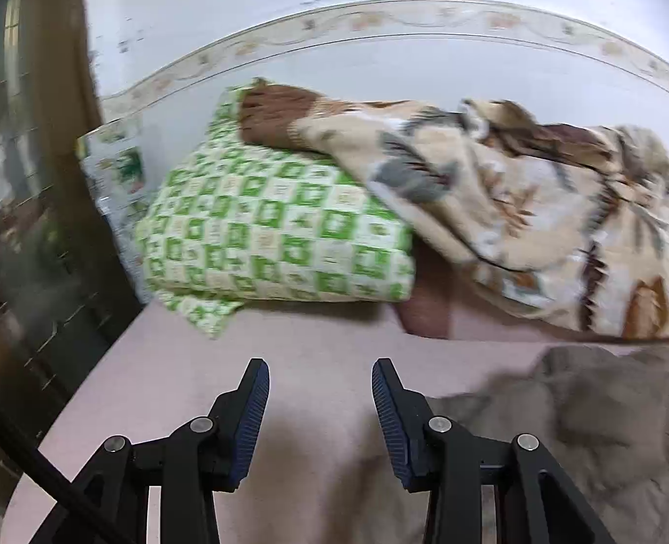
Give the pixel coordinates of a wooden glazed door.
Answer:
(4, 205)

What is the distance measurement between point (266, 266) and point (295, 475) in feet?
0.890

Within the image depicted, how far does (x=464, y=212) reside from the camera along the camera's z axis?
14.39 inches

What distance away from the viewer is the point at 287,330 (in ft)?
1.569

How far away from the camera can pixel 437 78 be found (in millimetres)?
526

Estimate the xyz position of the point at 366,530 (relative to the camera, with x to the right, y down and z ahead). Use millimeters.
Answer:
(31, 223, 192)

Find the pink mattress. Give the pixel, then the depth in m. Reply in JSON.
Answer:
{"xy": [186, 378], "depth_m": 0.414}

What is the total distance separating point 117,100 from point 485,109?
1.039m

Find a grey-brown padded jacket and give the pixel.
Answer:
(594, 432)

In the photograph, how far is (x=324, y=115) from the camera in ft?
1.388

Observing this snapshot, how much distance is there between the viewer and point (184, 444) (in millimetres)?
63

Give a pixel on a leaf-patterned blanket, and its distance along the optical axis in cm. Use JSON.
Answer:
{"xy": [545, 215], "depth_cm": 37.7}

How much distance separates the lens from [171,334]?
0.498m

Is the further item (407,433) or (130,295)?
(130,295)

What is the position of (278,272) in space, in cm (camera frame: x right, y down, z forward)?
(-7.5, 0.0, 40.5)

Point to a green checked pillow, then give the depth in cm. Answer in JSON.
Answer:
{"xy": [270, 235], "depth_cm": 39.3}

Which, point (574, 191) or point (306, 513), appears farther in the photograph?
point (574, 191)

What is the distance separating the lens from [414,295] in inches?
18.59

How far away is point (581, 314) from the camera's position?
361mm

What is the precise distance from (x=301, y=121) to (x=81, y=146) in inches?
24.92

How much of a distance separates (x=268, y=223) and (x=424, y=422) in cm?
35.4
